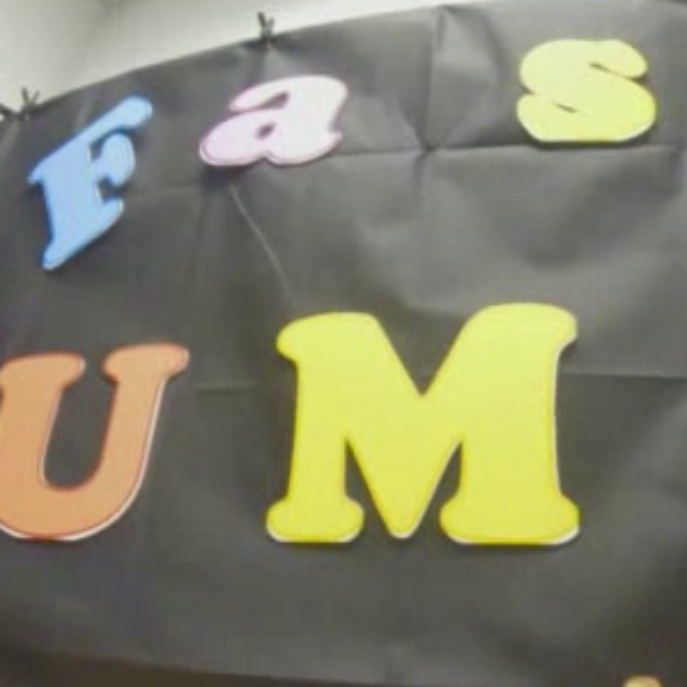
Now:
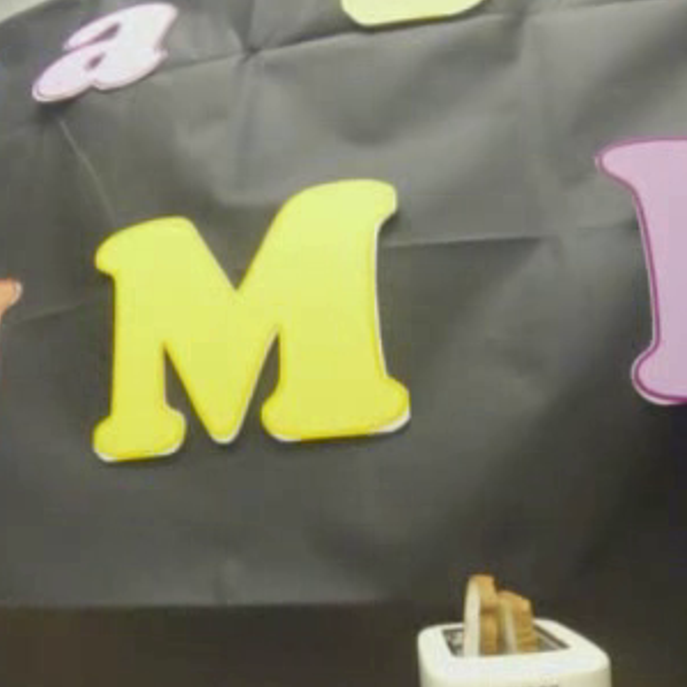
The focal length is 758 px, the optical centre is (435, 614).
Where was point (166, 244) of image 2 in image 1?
[351, 340]
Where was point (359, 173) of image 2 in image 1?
[541, 297]
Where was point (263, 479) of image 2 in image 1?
[434, 574]
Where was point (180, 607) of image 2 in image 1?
[344, 681]
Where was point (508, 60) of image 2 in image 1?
[671, 195]
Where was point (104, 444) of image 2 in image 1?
[278, 525]
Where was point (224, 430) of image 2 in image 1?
[402, 527]
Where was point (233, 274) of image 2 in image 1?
[419, 380]
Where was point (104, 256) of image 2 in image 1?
[286, 341]
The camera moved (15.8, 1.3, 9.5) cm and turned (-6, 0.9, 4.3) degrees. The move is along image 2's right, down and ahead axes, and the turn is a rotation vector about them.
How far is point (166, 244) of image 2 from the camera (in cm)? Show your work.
Same point in image 1: (351, 340)
Lens distortion: too large to triangulate
Depth by eye ≈ 74.3 cm
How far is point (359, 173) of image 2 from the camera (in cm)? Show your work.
Same point in image 1: (541, 297)
Lens distortion: too large to triangulate
Depth by eye ≈ 69.6 cm
